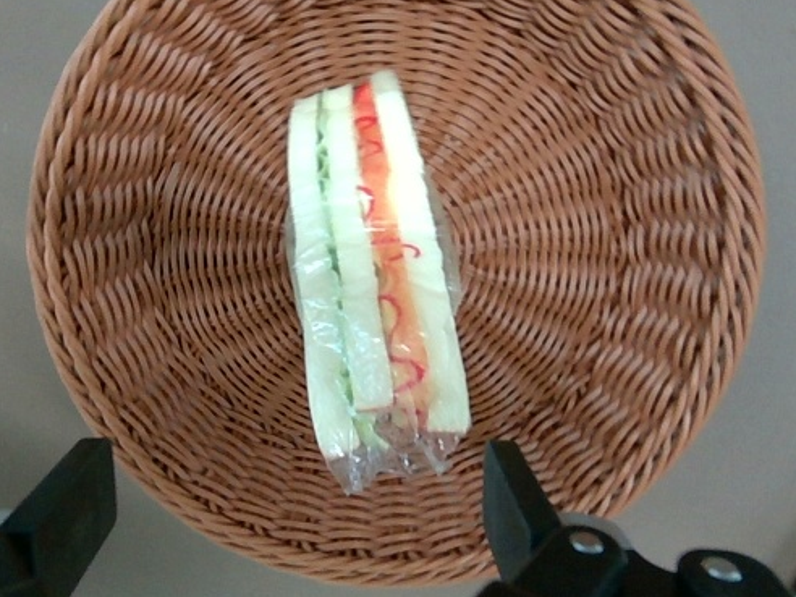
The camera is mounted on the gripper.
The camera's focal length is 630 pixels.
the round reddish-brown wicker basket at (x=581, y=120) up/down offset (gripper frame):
8.9 cm up
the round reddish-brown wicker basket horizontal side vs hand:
right
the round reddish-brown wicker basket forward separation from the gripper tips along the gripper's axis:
13.0 cm
